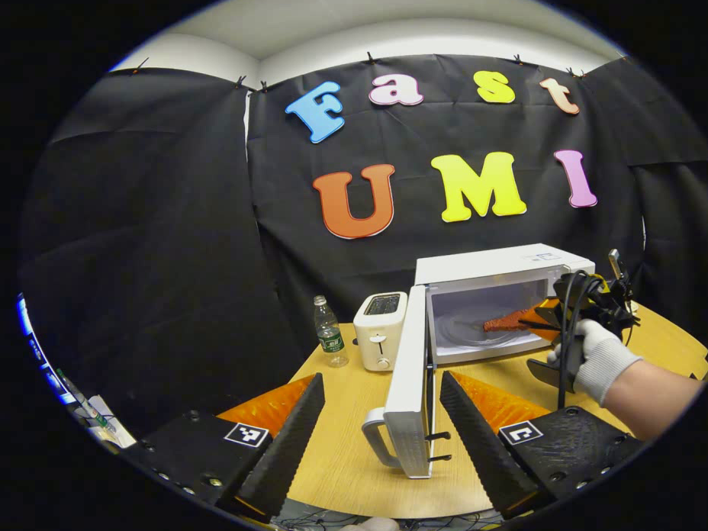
**Which object lies further away from the lens, the point at <493, 313> or the point at <275, 333>?**
The point at <275, 333>.

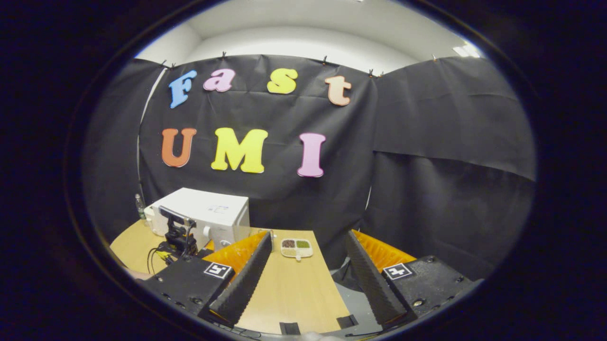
**Which object lies further away from the lens, the point at <277, 248> or the point at <384, 135>?**
The point at <384, 135>.

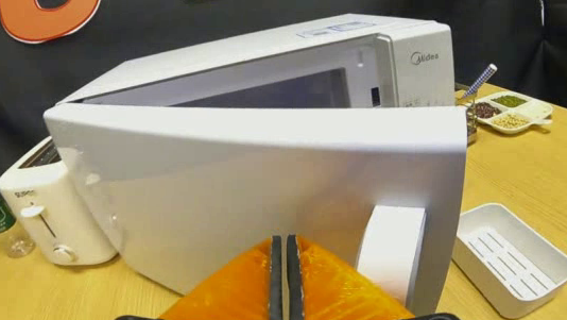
**Which object lies further away from the lens, the point at <275, 207> or the point at <134, 155>?**
The point at <134, 155>.

